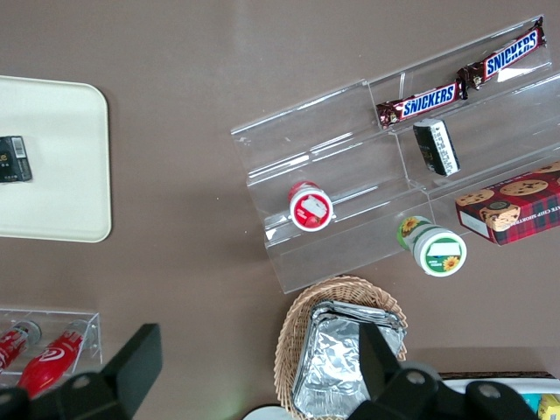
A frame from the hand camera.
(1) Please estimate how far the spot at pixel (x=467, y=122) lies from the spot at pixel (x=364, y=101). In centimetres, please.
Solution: My estimate is 17.3 centimetres.
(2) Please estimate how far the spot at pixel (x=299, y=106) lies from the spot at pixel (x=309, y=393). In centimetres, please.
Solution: My estimate is 46.7 centimetres.
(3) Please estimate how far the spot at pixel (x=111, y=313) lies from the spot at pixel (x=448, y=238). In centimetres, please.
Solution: My estimate is 58.9 centimetres.
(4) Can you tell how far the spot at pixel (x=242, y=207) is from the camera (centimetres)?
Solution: Depth: 59.7 centimetres.
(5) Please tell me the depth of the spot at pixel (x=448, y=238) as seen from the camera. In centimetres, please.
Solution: 35.5 centimetres from the camera.
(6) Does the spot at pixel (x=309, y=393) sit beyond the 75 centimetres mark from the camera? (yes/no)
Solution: no
